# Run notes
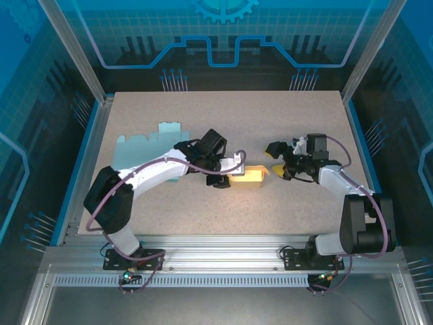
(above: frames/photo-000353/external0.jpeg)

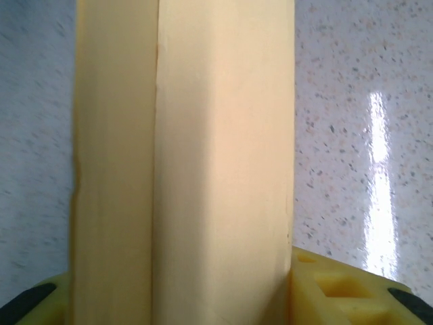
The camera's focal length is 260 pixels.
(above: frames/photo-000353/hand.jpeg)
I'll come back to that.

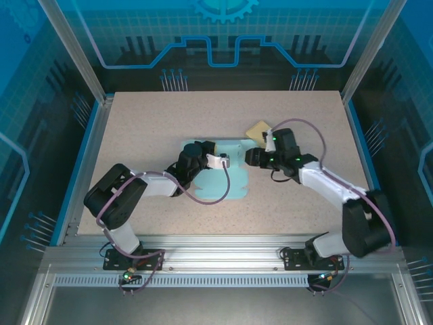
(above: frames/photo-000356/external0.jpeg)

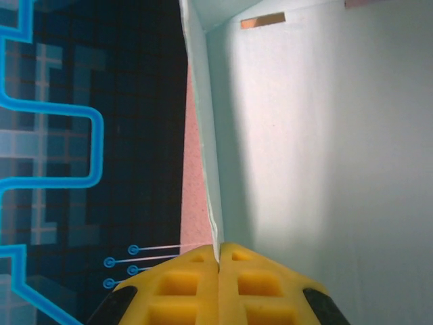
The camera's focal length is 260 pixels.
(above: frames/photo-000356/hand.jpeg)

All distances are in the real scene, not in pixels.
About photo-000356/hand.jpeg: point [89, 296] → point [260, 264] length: 19 in
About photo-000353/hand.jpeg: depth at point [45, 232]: 8 in
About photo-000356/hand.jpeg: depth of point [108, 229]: 18 in
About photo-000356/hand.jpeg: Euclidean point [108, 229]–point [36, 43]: 12 in
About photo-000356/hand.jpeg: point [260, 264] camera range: 3 in
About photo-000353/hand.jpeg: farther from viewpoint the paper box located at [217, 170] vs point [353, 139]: Point [353, 139]
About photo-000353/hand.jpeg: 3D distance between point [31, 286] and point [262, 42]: 10 in
